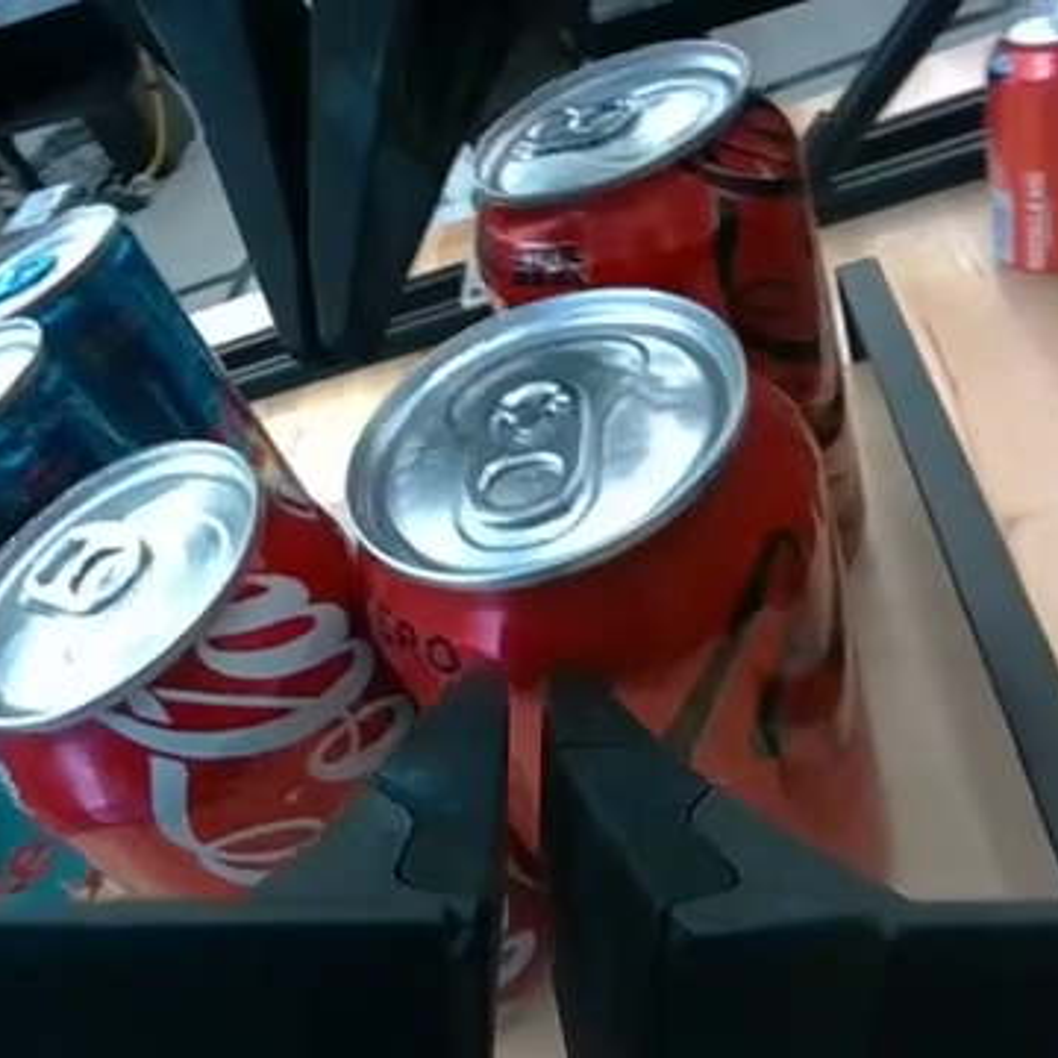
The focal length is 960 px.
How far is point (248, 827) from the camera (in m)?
0.127
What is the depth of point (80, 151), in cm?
435.6
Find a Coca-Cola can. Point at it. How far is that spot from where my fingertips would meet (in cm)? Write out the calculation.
Where the fingertips would meet: at (511, 704), depth ≈ 11.0 cm
Coca-Cola can: at (110, 589), depth ≈ 13.2 cm
Ahead = object depth − fingertip depth = 13.2 − 11.0 = 2.2 cm
Right of the fingertips ≈ -5.3 cm
Down from the fingertips ≈ -1.2 cm
Straight-line distance = √(ahead² + right² + down²) = √(2.2² + (-5.3)² + (-1.2)²) = 5.9 cm
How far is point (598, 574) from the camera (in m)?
0.105
